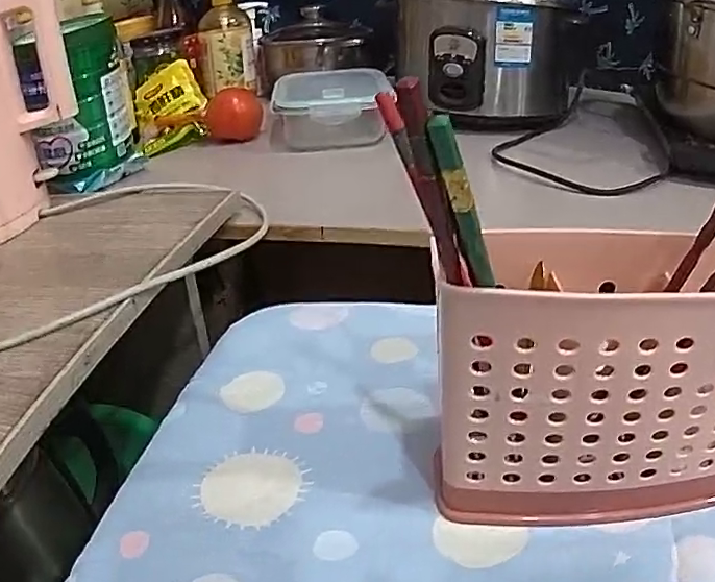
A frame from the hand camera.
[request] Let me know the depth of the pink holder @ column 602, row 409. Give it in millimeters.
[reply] ~287 mm.
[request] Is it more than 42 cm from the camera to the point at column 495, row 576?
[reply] No.
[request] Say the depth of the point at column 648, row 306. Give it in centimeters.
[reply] ~25.6 cm.
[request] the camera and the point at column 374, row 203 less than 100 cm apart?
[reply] Yes.
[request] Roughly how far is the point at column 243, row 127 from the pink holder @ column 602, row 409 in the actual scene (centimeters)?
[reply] ~66.8 cm.
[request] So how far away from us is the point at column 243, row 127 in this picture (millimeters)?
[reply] ~833 mm.
